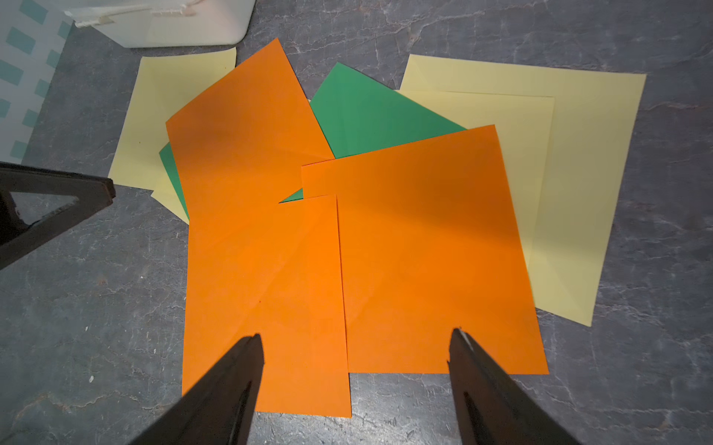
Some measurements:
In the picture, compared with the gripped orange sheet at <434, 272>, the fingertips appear lower.
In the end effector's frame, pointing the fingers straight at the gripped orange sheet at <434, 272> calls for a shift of 7.2 centimeters to the right and 5.2 centimeters down.
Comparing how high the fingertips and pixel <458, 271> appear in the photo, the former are lower.
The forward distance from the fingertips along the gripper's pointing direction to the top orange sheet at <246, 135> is 25.1 centimeters.
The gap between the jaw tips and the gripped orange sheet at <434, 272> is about 14.4 centimeters.
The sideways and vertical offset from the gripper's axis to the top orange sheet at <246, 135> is 13.1 centimeters to the left and 3.3 centimeters up.
